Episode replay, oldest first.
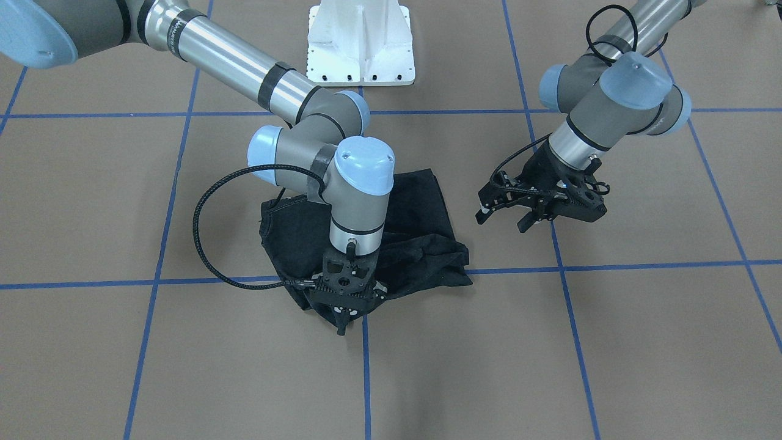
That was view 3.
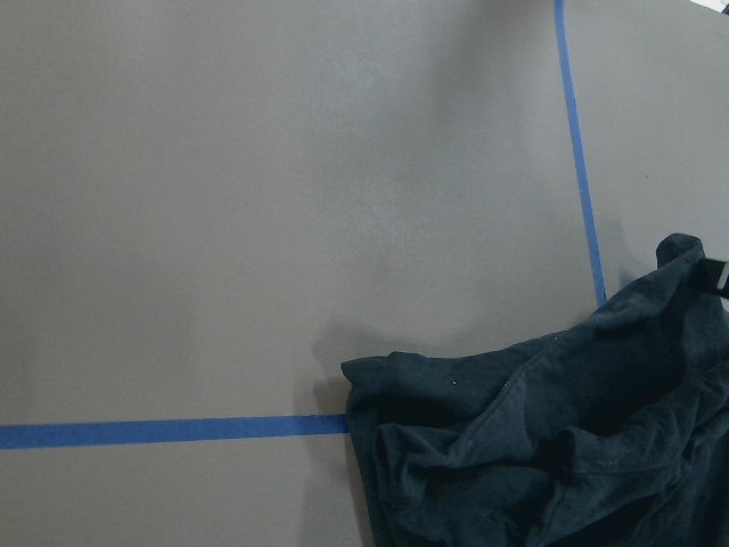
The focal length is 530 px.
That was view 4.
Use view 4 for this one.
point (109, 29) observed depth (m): 0.287
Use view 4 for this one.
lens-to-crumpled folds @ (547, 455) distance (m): 0.314
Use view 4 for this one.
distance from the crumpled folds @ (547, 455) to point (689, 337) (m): 0.141
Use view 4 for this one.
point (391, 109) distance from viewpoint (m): 0.348
